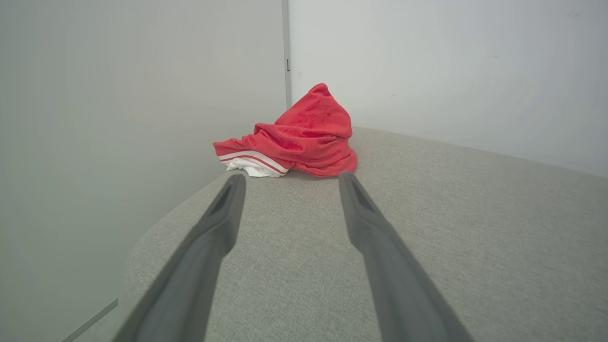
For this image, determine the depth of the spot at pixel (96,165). Looks like 40.1 cm.
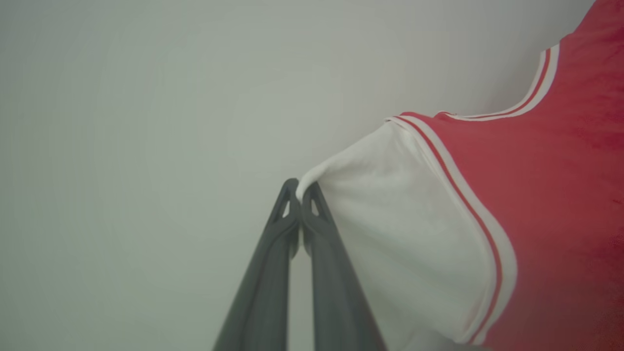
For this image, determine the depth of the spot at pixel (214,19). Looks like 22.7 cm.
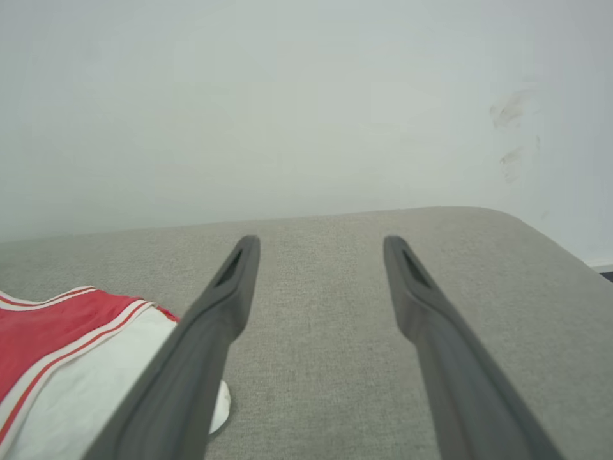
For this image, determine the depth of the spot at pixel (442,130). Looks like 58.1 cm.
